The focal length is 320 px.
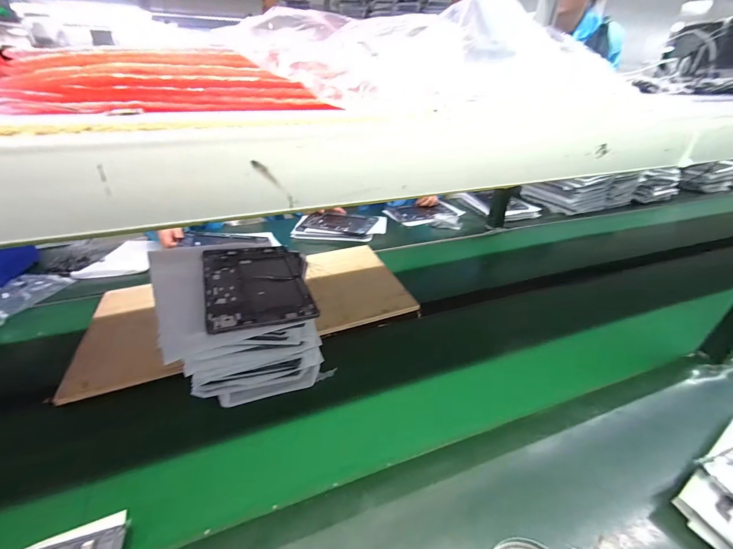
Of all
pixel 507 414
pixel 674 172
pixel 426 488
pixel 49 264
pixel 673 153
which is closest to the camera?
pixel 673 153

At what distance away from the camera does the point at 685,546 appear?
15.84 inches

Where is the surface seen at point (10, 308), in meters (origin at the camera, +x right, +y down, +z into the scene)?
(-0.835, 0.080, 0.743)

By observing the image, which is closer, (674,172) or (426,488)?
(426,488)

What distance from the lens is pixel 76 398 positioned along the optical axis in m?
0.548

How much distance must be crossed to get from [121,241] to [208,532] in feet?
3.294

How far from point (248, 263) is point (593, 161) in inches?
22.21

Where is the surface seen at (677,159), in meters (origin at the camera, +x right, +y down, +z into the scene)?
(0.317, -0.117, 0.322)

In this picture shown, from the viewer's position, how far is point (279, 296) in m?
0.540

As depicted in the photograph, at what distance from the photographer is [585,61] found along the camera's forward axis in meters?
0.314

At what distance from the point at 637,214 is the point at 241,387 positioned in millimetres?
1825

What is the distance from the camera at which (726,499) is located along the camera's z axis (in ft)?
1.316

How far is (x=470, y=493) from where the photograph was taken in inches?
17.96

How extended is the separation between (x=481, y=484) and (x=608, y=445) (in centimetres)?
22.2

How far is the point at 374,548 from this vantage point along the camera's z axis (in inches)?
16.05

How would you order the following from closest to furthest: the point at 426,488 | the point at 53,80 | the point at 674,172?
the point at 53,80
the point at 426,488
the point at 674,172

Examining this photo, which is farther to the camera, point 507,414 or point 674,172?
point 674,172

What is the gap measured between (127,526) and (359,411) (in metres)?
0.330

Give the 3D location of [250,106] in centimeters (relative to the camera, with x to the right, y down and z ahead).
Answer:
(-9.5, -13.8, 26.0)

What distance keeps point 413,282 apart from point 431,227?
0.226 m

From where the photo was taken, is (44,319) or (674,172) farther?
(674,172)

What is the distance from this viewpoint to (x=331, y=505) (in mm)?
432

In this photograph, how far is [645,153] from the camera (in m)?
0.302
